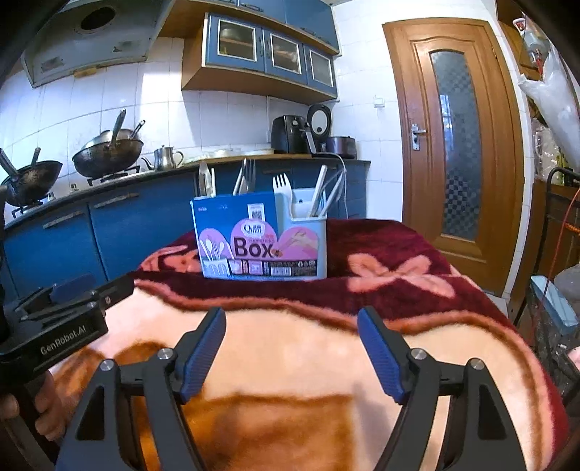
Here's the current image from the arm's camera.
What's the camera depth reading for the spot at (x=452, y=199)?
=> Close to 43.4 in.
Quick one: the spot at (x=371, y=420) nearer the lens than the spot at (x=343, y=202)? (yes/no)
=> Yes.
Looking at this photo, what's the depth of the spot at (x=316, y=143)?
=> Estimated at 53.9 in.
